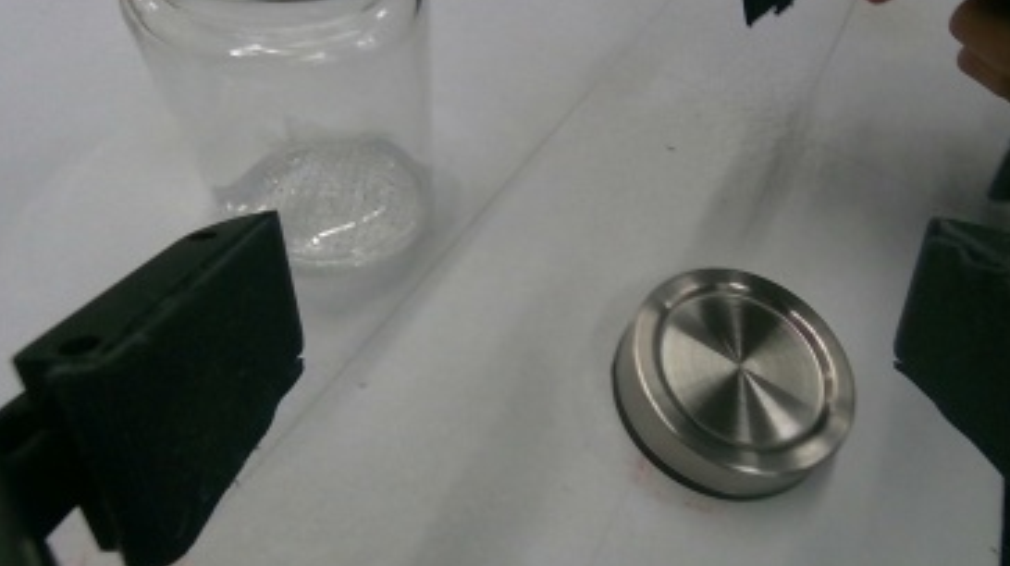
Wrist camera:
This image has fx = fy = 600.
the round metal lid how wide
A: 10 cm
B: 16 cm
C: 4 cm
D: 7 cm
D
